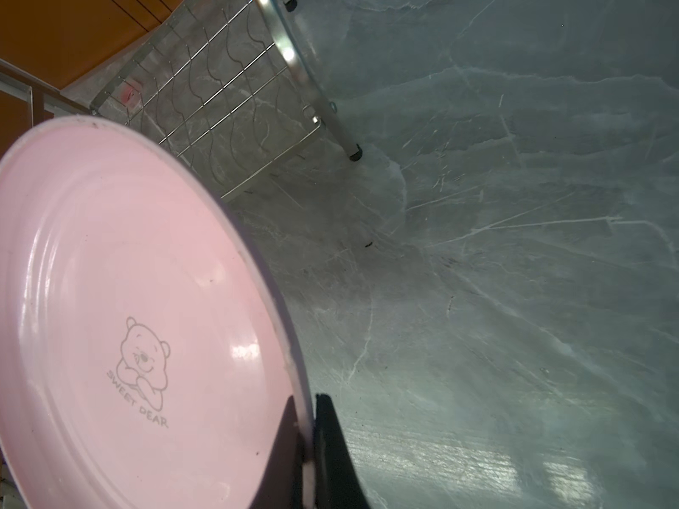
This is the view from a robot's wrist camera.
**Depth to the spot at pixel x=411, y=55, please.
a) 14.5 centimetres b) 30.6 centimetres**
b)

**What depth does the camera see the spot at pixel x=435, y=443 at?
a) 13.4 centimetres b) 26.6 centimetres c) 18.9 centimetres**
b)

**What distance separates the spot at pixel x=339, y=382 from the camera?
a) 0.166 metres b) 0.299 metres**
b)

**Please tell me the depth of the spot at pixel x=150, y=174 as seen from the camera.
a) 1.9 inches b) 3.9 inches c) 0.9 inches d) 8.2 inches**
b)

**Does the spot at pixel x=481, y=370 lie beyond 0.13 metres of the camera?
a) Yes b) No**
a)

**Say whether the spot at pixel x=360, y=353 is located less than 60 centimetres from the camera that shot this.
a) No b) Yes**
b)

